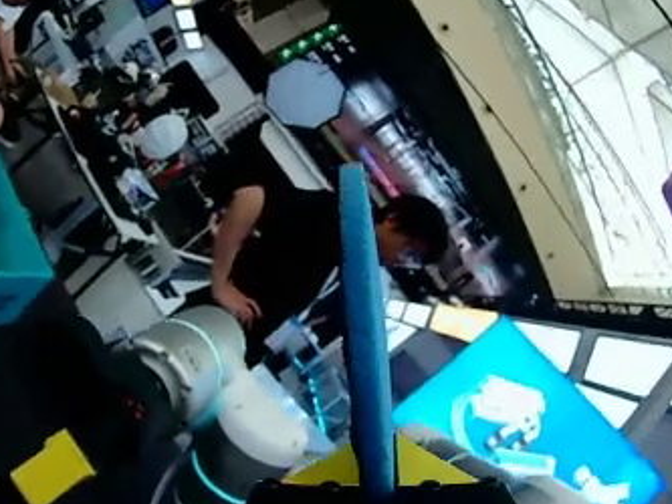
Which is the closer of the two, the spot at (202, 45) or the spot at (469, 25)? spot at (469, 25)
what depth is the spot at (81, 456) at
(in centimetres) 20
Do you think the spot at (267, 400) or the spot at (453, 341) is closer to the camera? spot at (267, 400)
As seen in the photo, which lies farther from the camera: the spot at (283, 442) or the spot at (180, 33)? spot at (180, 33)
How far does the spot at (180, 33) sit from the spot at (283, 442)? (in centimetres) 750
